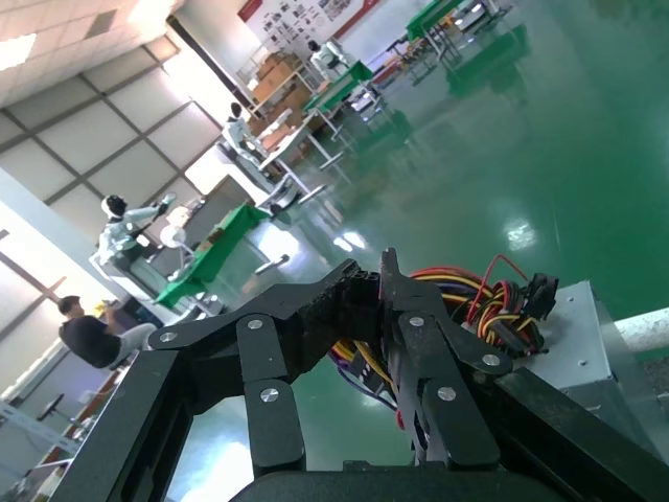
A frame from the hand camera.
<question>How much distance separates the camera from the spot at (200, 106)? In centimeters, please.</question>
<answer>756.1</answer>
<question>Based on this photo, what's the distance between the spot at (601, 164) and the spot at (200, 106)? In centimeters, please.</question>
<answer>679.0</answer>
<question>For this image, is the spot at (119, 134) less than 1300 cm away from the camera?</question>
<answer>Yes</answer>
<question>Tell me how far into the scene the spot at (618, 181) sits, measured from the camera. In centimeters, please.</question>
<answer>190.1</answer>
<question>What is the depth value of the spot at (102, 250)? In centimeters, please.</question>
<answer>385.1</answer>
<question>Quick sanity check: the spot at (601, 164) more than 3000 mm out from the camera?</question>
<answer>No</answer>
